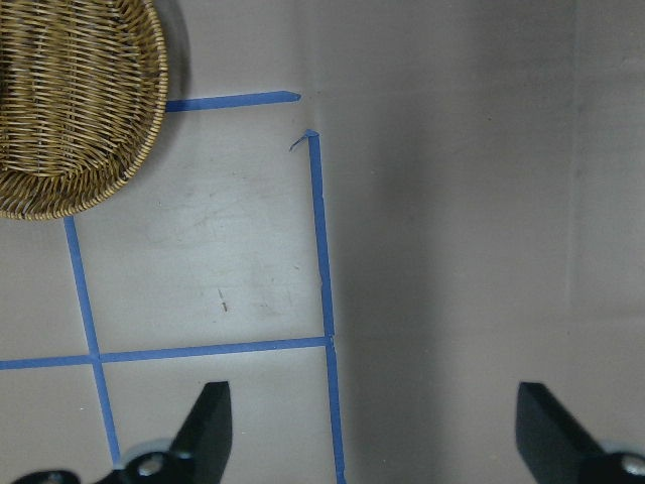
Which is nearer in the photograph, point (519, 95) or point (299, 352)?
point (519, 95)

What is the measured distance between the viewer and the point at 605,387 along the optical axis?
497mm

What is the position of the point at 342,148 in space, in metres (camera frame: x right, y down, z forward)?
(0.010, -0.085, 0.434)

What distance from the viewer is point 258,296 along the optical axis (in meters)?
0.469

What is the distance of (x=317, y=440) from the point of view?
51.0 cm

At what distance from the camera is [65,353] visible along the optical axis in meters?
0.482

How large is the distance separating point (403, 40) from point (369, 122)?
0.075 metres

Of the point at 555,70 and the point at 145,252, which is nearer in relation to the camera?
the point at 555,70

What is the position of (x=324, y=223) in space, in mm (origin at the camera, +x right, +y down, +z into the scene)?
(-7, -17, 451)

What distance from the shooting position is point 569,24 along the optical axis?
409 mm

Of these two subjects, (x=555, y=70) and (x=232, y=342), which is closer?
(x=555, y=70)

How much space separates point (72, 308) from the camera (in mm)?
470

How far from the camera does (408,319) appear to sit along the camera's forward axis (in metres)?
0.476

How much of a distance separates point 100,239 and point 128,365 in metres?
0.135

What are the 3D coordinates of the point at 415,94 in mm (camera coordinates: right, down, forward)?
(76, -132, 423)

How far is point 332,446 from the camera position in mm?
512

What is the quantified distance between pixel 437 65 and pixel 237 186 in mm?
212

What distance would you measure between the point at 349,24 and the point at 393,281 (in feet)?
0.787

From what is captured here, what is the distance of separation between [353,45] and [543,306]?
1.024 feet

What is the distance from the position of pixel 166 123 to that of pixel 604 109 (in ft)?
1.306

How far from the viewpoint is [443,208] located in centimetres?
44.8
